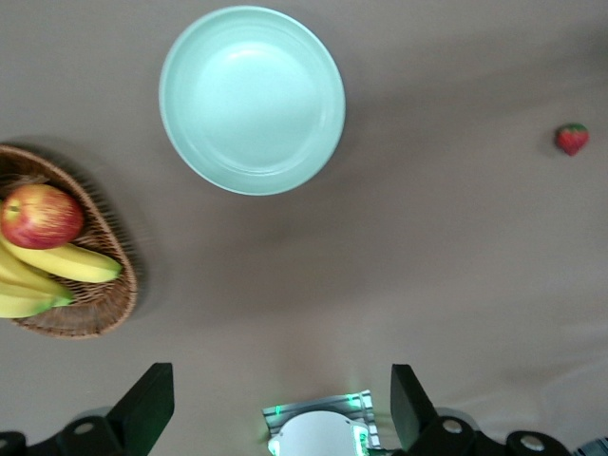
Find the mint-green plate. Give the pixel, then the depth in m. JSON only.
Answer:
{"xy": [251, 100], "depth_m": 0.416}

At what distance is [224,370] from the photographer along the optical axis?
60.7 centimetres

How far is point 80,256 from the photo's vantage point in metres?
0.455

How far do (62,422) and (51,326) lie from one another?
9.68 inches

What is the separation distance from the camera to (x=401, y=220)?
49.8 centimetres

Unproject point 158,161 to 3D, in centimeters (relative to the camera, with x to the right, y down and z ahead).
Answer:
(-18.0, -8.6, 44.5)

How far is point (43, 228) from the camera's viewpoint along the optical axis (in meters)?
0.399

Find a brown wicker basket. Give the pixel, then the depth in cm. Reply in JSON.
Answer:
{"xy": [96, 295], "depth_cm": 52.0}

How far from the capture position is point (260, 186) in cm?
44.7

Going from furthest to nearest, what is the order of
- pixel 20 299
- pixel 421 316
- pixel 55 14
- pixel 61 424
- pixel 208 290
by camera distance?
pixel 61 424 → pixel 421 316 → pixel 208 290 → pixel 20 299 → pixel 55 14

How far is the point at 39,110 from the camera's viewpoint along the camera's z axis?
0.411 meters

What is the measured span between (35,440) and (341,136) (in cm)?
75.5

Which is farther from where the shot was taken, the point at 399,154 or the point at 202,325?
the point at 202,325

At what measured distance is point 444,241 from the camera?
1.692ft

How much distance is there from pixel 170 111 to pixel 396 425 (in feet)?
1.246

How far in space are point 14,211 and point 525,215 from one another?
627mm

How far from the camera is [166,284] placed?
524mm

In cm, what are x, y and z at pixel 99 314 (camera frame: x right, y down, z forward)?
(-29.9, 11.9, 52.6)

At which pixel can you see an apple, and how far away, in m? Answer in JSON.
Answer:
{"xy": [39, 216], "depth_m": 0.394}

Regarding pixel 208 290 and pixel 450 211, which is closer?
pixel 450 211
